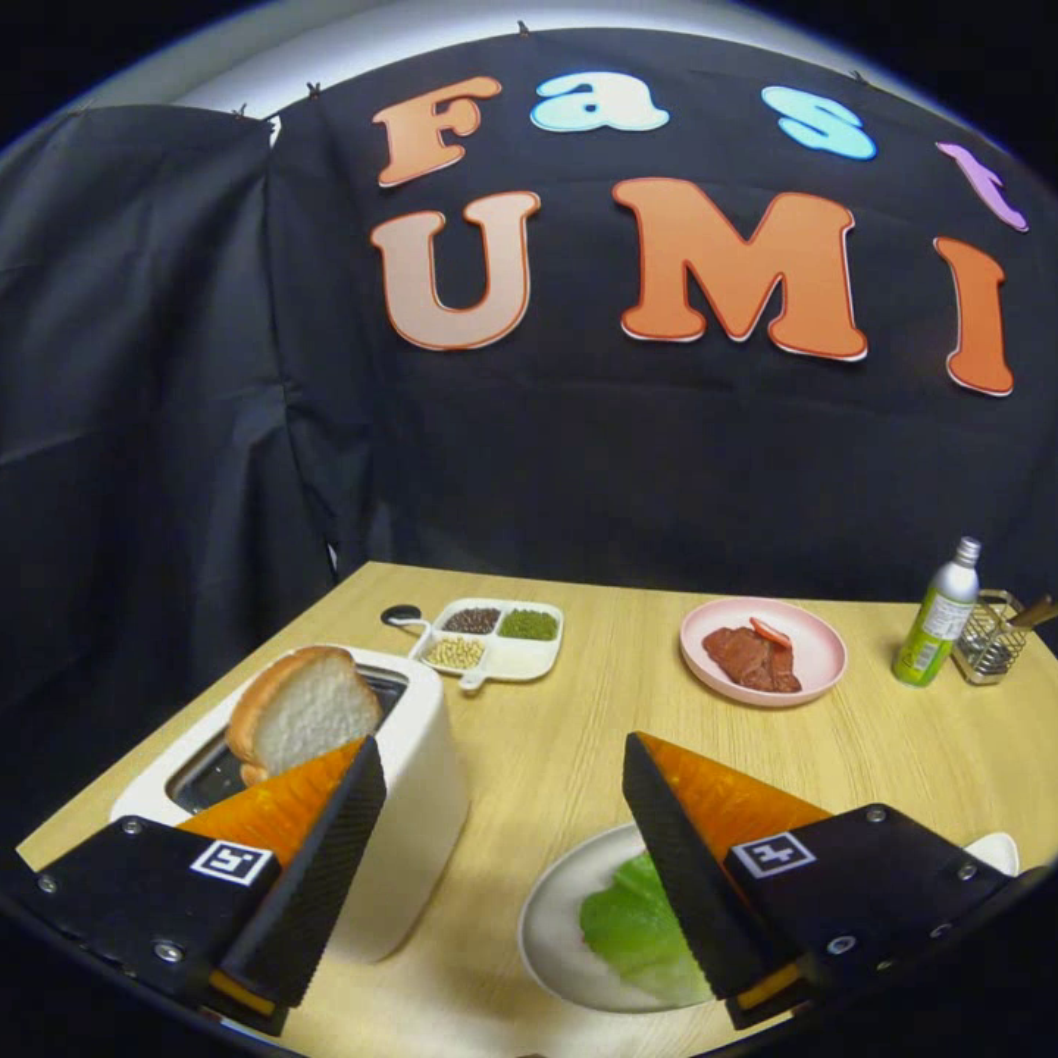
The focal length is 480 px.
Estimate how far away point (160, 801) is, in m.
0.15
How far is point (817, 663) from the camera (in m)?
0.47
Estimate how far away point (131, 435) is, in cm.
60.5
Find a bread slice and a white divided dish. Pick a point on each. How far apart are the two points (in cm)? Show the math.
Bread slice: at (304, 714), depth ~ 18.9 cm
White divided dish: at (520, 659), depth ~ 52.4 cm
Gap across the image ~ 12.0 cm
Depth gap = 52.4 - 18.9 = 33.5 cm
Total distance = sqrt(gap across the image**2 + depth gap**2) = sqrt(12.0**2 + 33.5**2) = 35.6 cm
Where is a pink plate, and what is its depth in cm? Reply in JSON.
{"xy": [820, 656], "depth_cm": 48.4}
